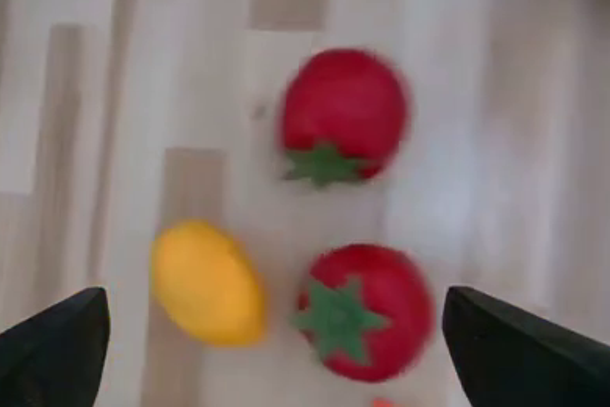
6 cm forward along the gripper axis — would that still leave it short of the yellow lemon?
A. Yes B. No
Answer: A
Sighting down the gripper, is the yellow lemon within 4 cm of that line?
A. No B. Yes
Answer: A
